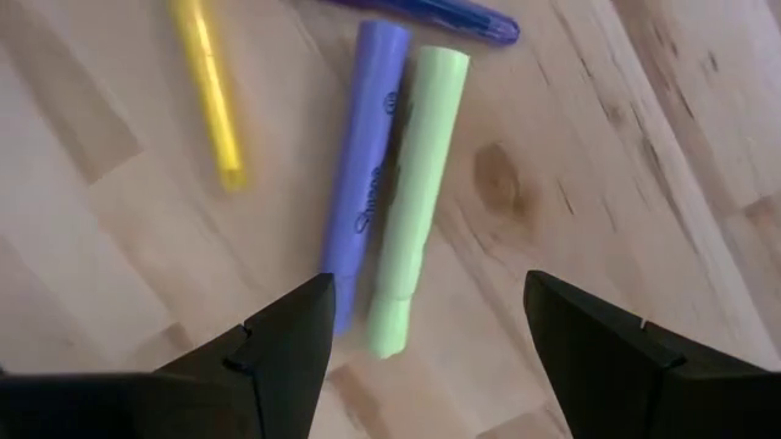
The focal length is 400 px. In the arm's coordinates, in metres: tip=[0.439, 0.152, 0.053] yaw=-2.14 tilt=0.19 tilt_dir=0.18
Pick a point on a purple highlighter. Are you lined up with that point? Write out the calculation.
Purple highlighter: at (366, 171)
Where the gripper would land: (441, 234)
Gap right in the image ≈ -0.027 m
Gap up in the image ≈ 0.028 m
Image right, in the arm's axes = (cos(yaw), sin(yaw)) = (cos(-2.14), sin(-2.14)) = (-0.539, -0.842)
Image up, in the arm's axes = (-sin(yaw), cos(yaw)) = (0.842, -0.539)
Move = gap right * image right + gap up * image up = -0.027 * (-0.539, -0.842) + 0.028 * (0.842, -0.539) = (0.038, 0.008) m
Target = tip + move = (0.439, 0.152) + (0.038, 0.008) = (0.477, 0.160) m
Length of the move = sqrt(0.038^2 + 0.008^2) = 0.039 m
Lined up (within 0.02 m)? 0.039 >= 0.02, so no
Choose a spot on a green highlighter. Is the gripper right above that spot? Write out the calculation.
Green highlighter: at (415, 195)
Where the gripper would land: (441, 234)
Gap right in the image ≈ -0.010 m
Gap up in the image ≈ 0.019 m
Image right, in the arm's axes = (cos(yaw), sin(yaw)) = (cos(-2.14), sin(-2.14)) = (-0.539, -0.842)
Image up, in the arm's axes = (-sin(yaw), cos(yaw)) = (0.842, -0.539)
Move = gap right * image right + gap up * image up = -0.010 * (-0.539, -0.842) + 0.019 * (0.842, -0.539) = (0.021, -0.002) m
Target = tip + move = (0.439, 0.152) + (0.021, -0.002) = (0.460, 0.150) m
Length of the move = sqrt(0.021^2 + (-0.002)^2) = 0.021 m
Lined up (within 0.02 m)? 0.021 >= 0.02, so no
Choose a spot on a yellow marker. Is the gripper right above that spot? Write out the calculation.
Yellow marker: at (208, 92)
Where the gripper would land: (441, 234)
Gap right in the image ≈ -0.088 m
Gap up in the image ≈ 0.056 m
Image right, in the arm's axes = (cos(yaw), sin(yaw)) = (cos(-2.14), sin(-2.14)) = (-0.539, -0.842)
Image up, in the arm's axes = (-sin(yaw), cos(yaw)) = (0.842, -0.539)
Move = gap right * image right + gap up * image up = -0.088 * (-0.539, -0.842) + 0.056 * (0.842, -0.539) = (0.095, 0.044) m
Target = tip + move = (0.439, 0.152) + (0.095, 0.044) = (0.534, 0.196) m
Length of the move = sqrt(0.095^2 + 0.044^2) = 0.105 m
Lined up (within 0.02 m)? 0.105 >= 0.02, so no
